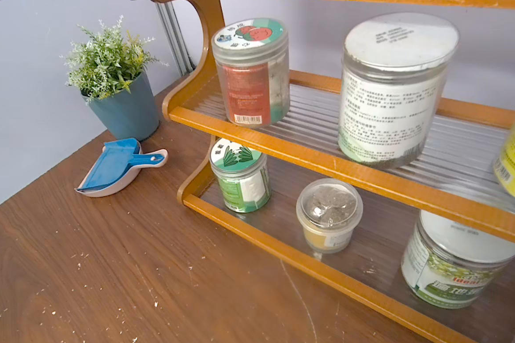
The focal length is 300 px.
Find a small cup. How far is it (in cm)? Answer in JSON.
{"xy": [327, 215], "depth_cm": 37.3}
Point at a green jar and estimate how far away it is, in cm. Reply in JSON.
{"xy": [240, 176], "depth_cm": 41.7}
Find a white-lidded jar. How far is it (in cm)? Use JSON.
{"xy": [389, 87], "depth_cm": 23.1}
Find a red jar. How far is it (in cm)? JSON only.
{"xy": [249, 73], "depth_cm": 31.5}
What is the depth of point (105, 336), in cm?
41.4
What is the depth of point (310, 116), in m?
0.36
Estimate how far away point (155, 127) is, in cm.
69.9
